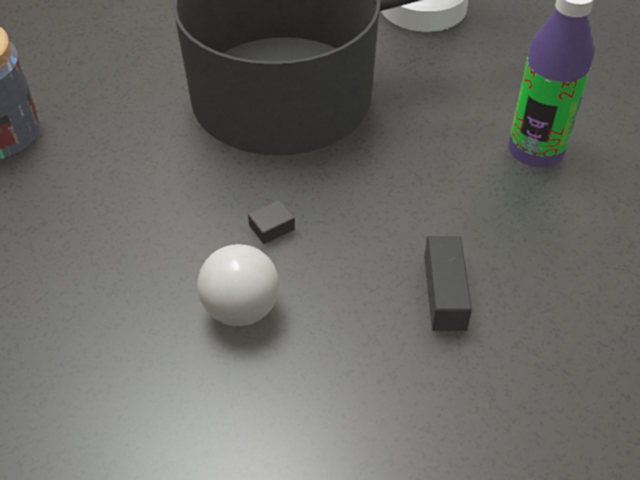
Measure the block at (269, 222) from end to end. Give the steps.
True size ≈ 3.8 cm
Edges: (252, 230), (290, 213)
Size in pixels = √((290 - 252)² + (230 - 213)²) = 42 px
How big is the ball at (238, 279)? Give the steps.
True size ≈ 6.4 cm
Edges: (238, 245), (238, 325)
Size in pixels = 325 - 245 = 80 px
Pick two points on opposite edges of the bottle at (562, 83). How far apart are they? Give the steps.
True size ≈ 5.3 cm
Edges: (524, 74), (583, 88)
Size in pixels = √((583 - 524)² + (88 - 74)²) = 61 px
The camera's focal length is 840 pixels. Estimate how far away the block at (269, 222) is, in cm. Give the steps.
Depth = focal length × true size / size in pixels = 840 × 3.8 / 42 = 76.0 cm
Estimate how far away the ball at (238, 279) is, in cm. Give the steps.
Depth = focal length × true size / size in pixels = 840 × 6.4 / 80 = 67.2 cm
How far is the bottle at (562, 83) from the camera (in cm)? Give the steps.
Depth = focal length × true size / size in pixels = 840 × 5.3 / 61 = 73.0 cm
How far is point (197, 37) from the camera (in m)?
0.890
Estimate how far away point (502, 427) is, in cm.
64.1
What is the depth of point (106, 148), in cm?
84.6
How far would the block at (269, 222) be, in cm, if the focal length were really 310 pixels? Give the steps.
Depth = focal length × true size / size in pixels = 310 × 3.8 / 42 = 28.0 cm
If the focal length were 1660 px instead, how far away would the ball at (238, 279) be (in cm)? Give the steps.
Depth = focal length × true size / size in pixels = 1660 × 6.4 / 80 = 132.8 cm
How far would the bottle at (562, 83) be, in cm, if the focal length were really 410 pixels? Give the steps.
Depth = focal length × true size / size in pixels = 410 × 5.3 / 61 = 35.6 cm
